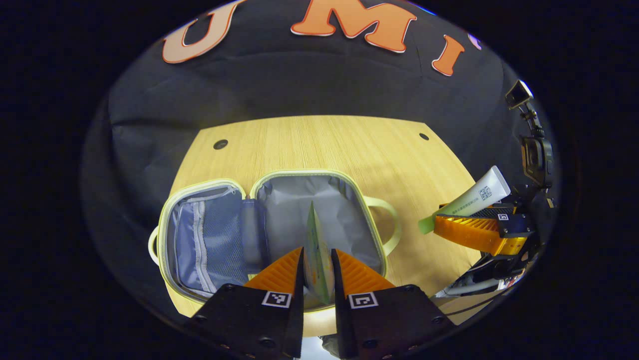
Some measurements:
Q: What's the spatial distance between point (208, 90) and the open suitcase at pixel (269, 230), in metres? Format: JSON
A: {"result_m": 0.536}
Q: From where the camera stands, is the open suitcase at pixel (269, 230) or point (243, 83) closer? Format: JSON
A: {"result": "open suitcase at pixel (269, 230)"}
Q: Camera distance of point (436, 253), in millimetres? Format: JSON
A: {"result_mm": 312}
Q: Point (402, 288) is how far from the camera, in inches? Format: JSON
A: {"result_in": 2.5}
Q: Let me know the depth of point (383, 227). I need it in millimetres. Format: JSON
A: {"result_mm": 351}
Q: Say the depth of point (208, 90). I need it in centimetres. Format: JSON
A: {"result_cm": 34.8}
